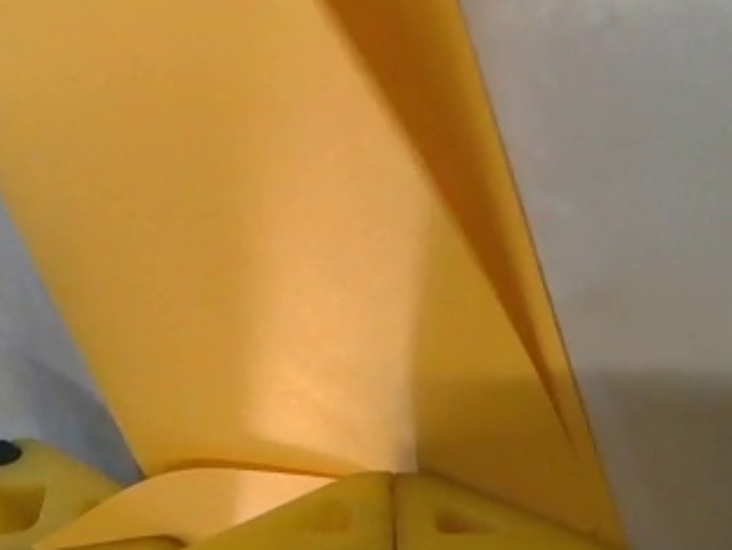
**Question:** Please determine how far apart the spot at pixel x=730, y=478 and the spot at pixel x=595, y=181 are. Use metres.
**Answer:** 0.022

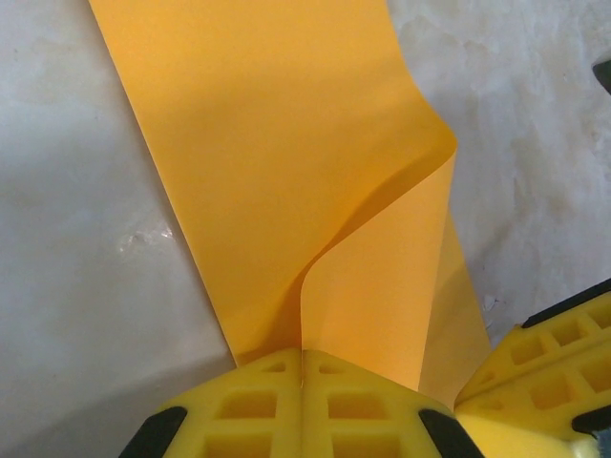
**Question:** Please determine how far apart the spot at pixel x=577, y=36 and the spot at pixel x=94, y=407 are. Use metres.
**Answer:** 0.305

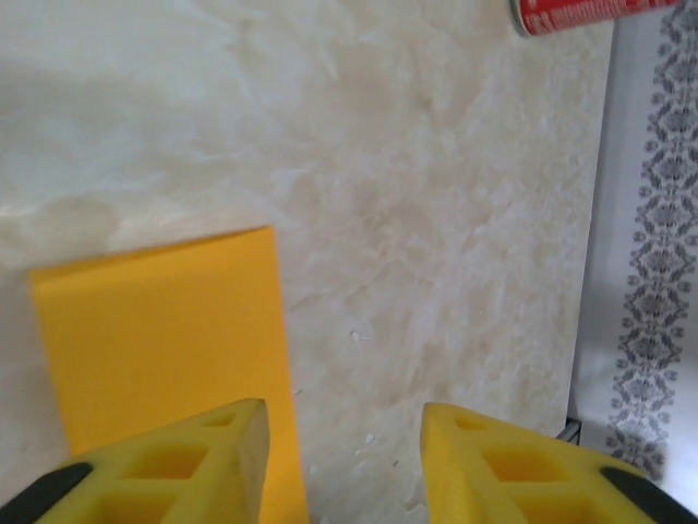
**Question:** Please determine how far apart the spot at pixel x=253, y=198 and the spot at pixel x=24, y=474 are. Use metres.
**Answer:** 0.131

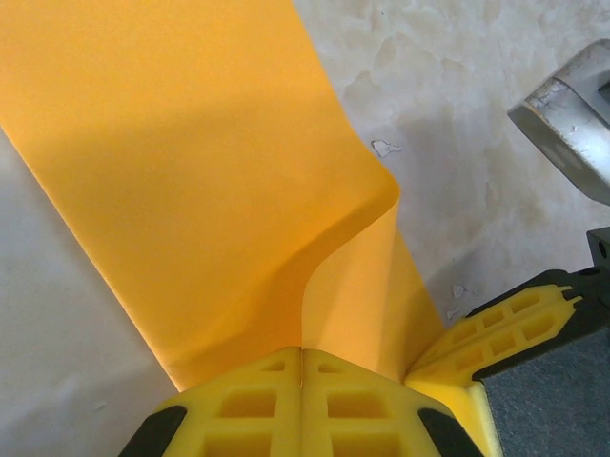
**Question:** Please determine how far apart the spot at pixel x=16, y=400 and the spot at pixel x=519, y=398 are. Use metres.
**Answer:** 0.123

